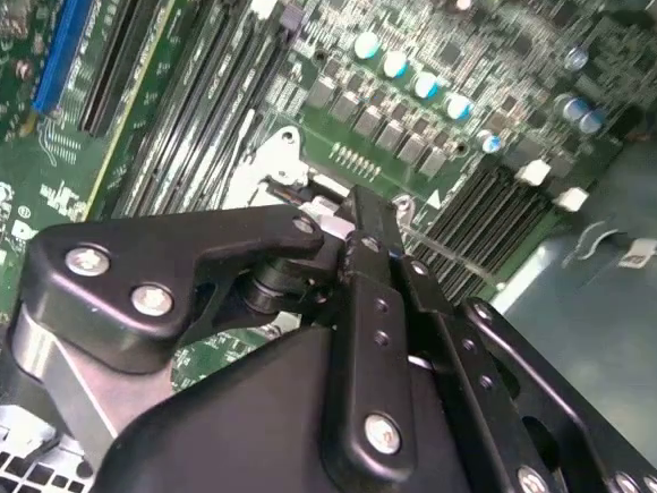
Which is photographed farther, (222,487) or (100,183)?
(100,183)

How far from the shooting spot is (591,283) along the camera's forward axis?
0.172 metres

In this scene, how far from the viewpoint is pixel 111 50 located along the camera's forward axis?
0.160m

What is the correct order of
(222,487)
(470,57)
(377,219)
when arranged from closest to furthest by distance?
(222,487), (377,219), (470,57)

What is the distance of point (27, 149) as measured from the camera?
185mm

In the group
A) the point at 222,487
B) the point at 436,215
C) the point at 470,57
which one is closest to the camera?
the point at 222,487

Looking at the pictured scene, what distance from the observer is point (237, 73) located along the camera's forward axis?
0.169 metres

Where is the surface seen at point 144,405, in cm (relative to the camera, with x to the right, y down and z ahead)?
(-2.6, 2.3, 6.5)

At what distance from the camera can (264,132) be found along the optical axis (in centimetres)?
18.0

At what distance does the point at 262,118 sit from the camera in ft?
0.584

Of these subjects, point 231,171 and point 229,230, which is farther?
point 231,171

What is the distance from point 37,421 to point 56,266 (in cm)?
27.1

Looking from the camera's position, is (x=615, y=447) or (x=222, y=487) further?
(x=615, y=447)

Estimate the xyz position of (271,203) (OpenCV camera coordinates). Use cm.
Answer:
(-2.4, -1.8, 18.7)

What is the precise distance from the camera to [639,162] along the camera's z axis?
0.565ft

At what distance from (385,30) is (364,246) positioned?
0.091m

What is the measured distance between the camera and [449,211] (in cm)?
19.3

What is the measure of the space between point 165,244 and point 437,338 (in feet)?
0.191

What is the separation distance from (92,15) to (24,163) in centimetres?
6.9

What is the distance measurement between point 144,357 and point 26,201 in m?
0.170

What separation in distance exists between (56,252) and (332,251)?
6.8 centimetres

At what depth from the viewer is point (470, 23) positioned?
6.38 inches

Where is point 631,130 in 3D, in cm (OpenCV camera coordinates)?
(11.9, -4.5, 17.2)
